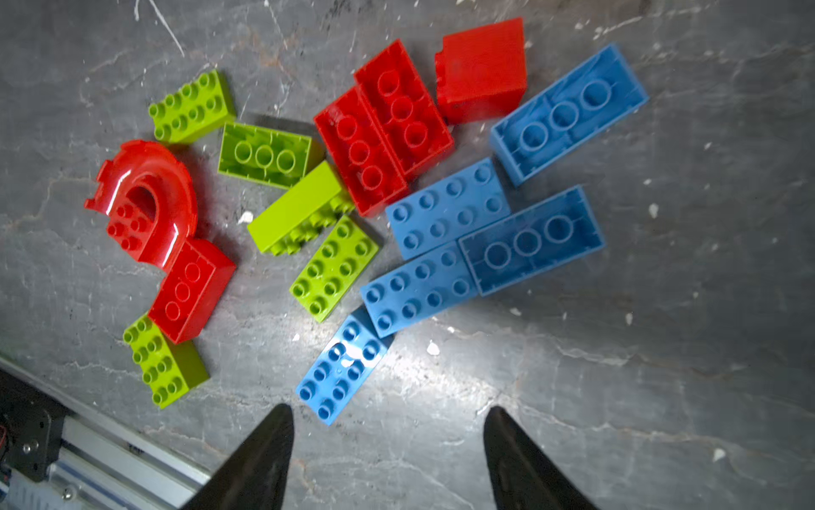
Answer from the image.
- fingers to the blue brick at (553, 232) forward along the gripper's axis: 3.1 in
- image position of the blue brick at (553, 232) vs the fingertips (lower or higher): Higher
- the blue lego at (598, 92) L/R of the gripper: Right
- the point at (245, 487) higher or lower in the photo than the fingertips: Lower
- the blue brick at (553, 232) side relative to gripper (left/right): Right
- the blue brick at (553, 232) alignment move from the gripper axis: 3.5 in right, 1.2 in up
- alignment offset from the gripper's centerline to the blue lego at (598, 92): 4.2 in right, 3.6 in up
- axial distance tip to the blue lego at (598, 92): 3.9 in
